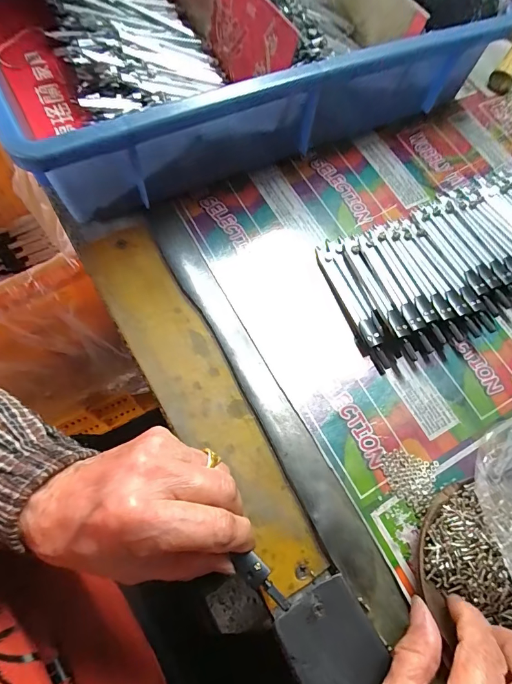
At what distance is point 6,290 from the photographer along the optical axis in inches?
16.45

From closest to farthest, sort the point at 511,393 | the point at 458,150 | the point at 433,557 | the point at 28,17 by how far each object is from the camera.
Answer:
1. the point at 433,557
2. the point at 511,393
3. the point at 458,150
4. the point at 28,17

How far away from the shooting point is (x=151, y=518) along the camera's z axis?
0.502ft

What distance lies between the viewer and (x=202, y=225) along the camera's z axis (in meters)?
0.327

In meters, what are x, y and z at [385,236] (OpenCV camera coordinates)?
(0.109, -0.083, 0.313)

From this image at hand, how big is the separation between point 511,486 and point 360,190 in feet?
0.889

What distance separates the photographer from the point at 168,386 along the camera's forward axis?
0.849 feet

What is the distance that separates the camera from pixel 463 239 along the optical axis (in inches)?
12.49

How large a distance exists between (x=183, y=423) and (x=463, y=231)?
28.2 cm

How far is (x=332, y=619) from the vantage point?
19.4 cm

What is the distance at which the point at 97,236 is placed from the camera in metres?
0.308

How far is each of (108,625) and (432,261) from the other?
37.9cm

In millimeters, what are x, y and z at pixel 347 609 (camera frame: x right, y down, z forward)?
(54, 159, 197)

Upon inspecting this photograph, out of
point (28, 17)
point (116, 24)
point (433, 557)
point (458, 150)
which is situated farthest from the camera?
point (28, 17)

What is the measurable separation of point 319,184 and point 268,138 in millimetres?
60

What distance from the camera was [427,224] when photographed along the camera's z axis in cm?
32.2

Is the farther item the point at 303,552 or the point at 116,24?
the point at 116,24

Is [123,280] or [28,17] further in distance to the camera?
[28,17]

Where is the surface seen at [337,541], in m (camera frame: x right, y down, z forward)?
(0.051, 0.128, 0.216)

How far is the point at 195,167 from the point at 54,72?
0.180 m

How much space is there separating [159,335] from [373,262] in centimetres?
17.9

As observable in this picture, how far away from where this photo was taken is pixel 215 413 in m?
0.252
